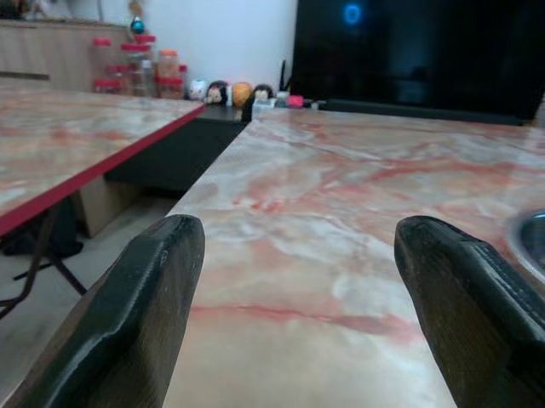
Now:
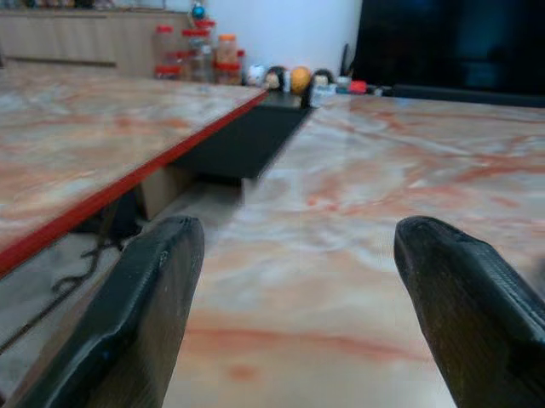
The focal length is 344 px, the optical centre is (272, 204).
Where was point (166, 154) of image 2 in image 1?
[102, 164]
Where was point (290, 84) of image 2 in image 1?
[232, 98]
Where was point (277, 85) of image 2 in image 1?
[219, 99]
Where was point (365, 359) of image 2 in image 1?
[269, 320]
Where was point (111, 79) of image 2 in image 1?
[45, 92]
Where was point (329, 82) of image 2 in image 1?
[270, 96]
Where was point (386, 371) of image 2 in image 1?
[284, 327]
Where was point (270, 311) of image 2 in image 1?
hidden
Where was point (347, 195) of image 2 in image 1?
[270, 195]
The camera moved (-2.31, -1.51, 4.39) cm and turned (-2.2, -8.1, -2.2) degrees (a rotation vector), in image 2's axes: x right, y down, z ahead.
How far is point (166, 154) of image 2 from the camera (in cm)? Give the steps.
In image 1: (102, 164)
Lens distortion: small
Without the rotation = (102, 164) rotated by (2.2, 8.1, 2.2) degrees = (160, 148)
Shift in x = 160 - 166 = -6 px, too small to triangulate
Depth ≈ 47.3 cm
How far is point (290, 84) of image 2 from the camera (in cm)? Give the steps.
In image 1: (232, 98)
Lens distortion: small
Without the rotation = (232, 98) rotated by (2.2, 8.1, 2.2) degrees = (285, 83)
Shift in x = 285 - 290 = -5 px, too small to triangulate
Depth ≈ 159.2 cm
